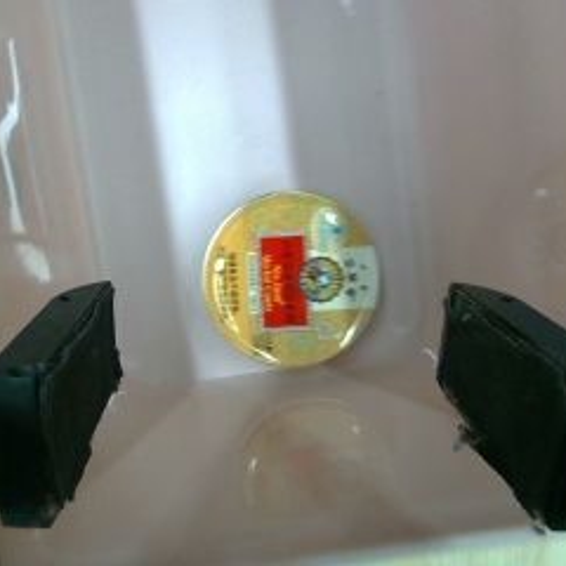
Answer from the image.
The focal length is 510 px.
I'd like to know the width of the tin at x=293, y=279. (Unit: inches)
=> 2.7 inches
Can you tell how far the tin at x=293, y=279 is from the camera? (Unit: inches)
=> 8.0 inches
